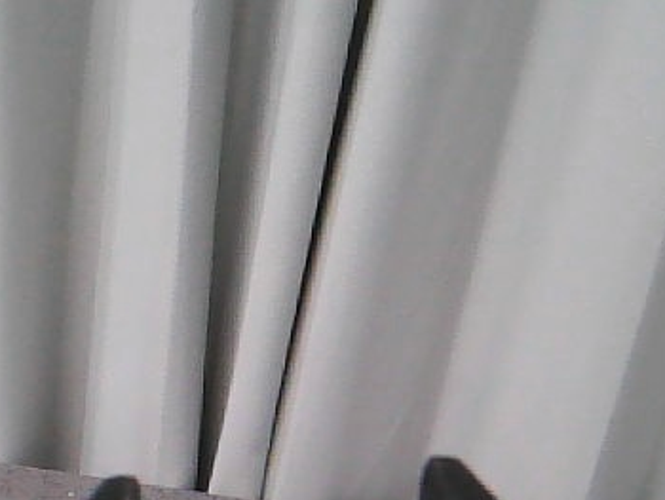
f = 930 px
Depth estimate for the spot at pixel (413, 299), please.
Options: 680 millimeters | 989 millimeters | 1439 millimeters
680 millimeters

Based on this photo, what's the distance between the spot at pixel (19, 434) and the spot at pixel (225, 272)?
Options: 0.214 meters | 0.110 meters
0.214 meters

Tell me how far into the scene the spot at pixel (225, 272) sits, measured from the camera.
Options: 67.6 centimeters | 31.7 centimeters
67.6 centimeters

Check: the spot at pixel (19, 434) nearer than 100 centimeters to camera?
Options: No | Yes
Yes

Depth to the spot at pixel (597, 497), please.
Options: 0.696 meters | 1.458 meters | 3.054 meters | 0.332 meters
0.696 meters

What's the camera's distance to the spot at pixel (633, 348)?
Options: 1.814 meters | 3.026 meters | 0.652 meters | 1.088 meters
0.652 meters

